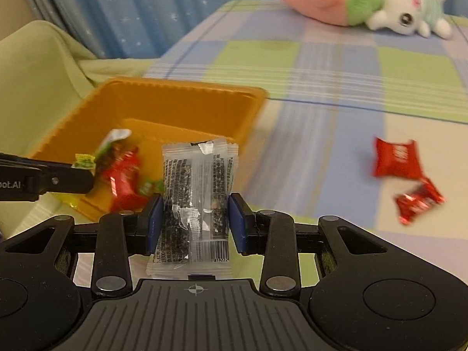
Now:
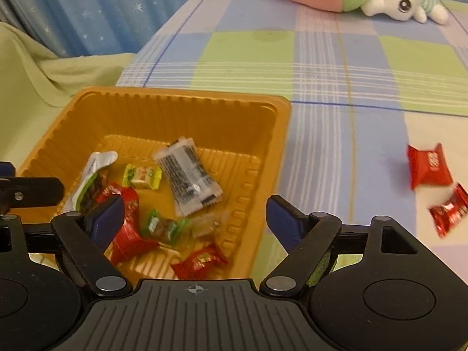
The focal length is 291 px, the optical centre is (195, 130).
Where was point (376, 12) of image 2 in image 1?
[379, 27]
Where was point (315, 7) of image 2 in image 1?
[323, 21]
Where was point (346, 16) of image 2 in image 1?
[351, 30]
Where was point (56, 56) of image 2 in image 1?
[95, 56]
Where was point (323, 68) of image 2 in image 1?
[318, 73]
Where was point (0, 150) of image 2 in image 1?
[34, 138]
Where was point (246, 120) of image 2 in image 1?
[233, 108]
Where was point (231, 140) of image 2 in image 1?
[222, 125]
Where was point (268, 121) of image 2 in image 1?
[247, 108]
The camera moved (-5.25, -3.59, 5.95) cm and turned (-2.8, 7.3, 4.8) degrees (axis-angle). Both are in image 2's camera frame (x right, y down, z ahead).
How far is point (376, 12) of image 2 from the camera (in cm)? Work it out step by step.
Same point in image 1: (379, 27)
Lens distortion: too large to triangulate
Depth ≈ 41.9 cm
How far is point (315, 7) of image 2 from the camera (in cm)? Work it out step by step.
Same point in image 1: (323, 21)
Lens distortion: too large to triangulate
Depth ≈ 48.2 cm
